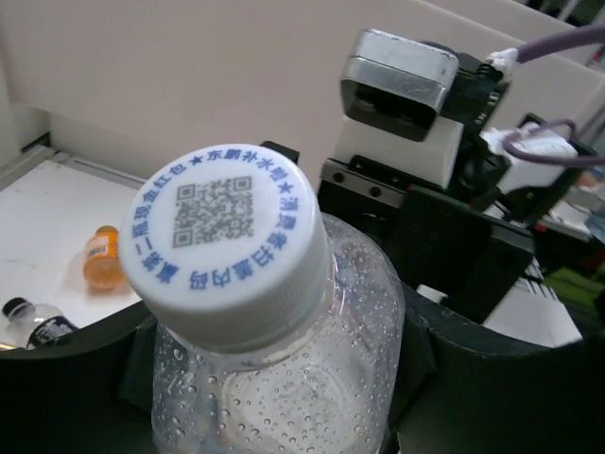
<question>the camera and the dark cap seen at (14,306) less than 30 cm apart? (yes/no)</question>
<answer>no</answer>
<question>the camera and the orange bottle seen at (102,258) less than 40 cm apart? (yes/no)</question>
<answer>no</answer>
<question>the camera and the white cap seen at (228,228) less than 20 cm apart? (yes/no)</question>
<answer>yes</answer>
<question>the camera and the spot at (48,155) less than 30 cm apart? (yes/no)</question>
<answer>no</answer>
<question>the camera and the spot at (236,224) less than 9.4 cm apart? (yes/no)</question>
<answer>yes</answer>
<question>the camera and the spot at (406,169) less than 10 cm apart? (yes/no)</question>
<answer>no</answer>
